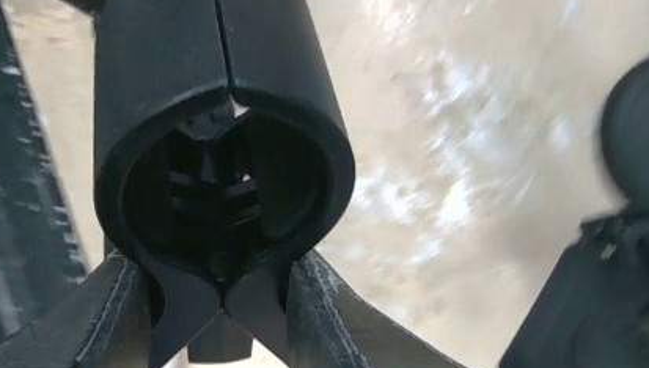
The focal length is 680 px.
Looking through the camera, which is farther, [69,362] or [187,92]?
[187,92]

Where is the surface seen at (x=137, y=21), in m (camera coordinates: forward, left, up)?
(0.117, 0.033, 0.029)

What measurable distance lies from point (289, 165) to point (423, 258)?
30.2 cm

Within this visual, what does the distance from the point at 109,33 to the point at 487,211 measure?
13.03 inches

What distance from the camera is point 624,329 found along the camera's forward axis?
9.21 inches

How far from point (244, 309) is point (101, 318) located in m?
0.047

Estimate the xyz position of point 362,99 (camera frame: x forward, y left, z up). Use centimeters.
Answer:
(43.6, -2.2, 5.3)

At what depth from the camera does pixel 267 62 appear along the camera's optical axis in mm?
108

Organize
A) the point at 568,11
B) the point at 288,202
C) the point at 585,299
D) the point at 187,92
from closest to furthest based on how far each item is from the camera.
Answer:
the point at 187,92, the point at 288,202, the point at 585,299, the point at 568,11

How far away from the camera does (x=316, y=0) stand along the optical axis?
1.458ft

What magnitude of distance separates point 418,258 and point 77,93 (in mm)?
257

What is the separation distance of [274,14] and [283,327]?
0.066 m

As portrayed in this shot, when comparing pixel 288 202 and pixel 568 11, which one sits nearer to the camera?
pixel 288 202

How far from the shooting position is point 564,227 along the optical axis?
415 mm

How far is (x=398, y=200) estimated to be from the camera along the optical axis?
429 millimetres

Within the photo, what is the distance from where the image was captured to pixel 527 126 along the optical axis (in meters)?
0.422

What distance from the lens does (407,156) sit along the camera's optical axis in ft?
1.411

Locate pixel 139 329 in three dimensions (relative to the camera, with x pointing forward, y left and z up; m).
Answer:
(0.117, 0.033, -0.026)

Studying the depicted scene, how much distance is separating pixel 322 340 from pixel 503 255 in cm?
33.9

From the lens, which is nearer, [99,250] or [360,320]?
[360,320]

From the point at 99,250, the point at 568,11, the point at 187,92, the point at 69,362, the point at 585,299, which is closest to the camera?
the point at 69,362

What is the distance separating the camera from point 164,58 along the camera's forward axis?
0.107 meters

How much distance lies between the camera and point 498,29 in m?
0.428
